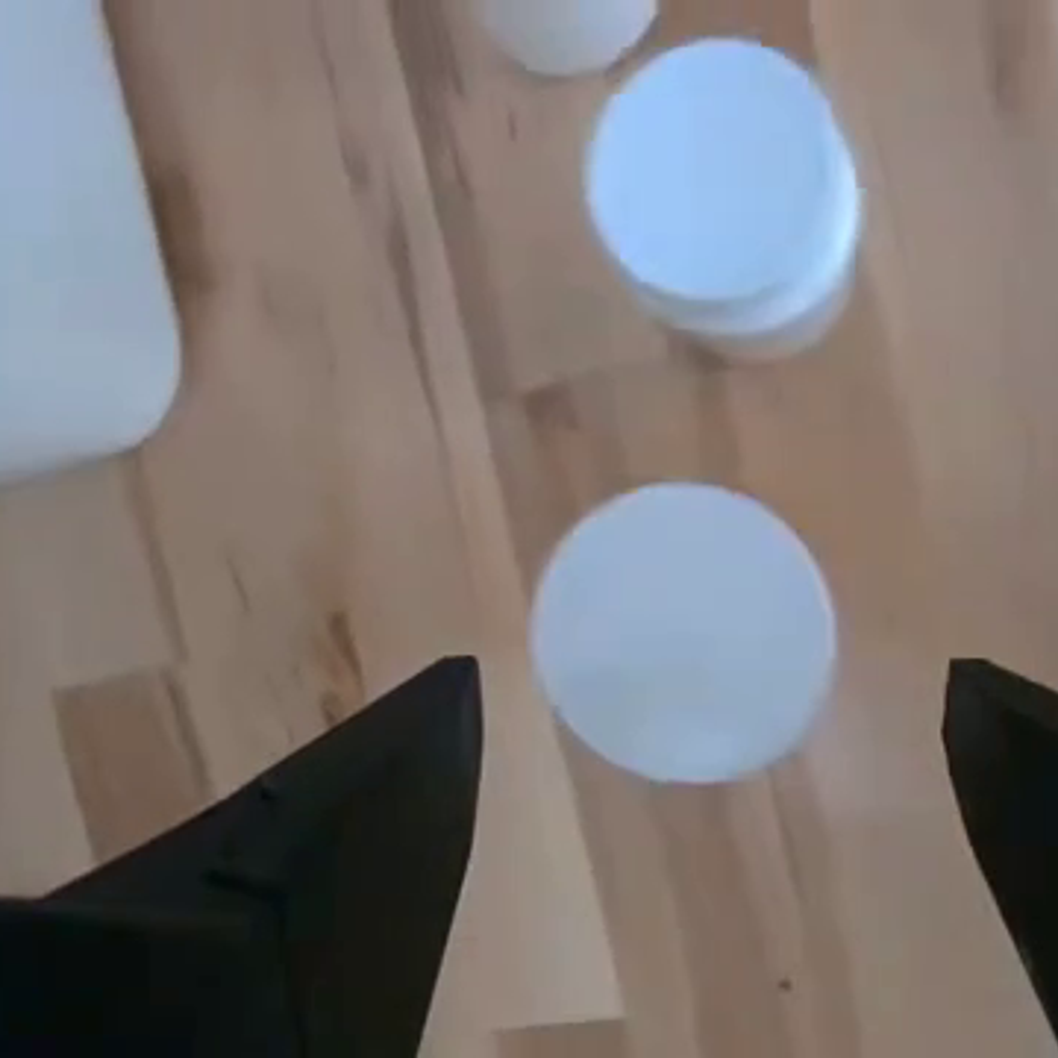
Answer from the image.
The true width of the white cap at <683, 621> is 2 inches.
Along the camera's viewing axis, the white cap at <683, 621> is 6 inches out.
